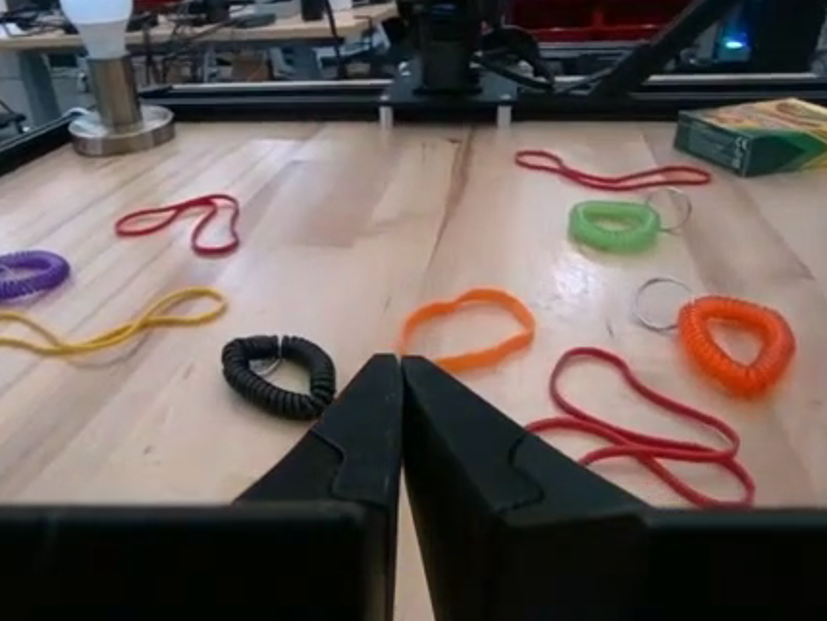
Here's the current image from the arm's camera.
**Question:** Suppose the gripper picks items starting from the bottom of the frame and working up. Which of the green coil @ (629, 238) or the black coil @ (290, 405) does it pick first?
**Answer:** the black coil

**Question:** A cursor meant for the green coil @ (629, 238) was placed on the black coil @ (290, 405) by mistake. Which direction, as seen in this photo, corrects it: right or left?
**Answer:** right

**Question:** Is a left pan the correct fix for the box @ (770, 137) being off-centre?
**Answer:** no

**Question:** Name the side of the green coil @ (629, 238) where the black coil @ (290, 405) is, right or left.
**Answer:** left

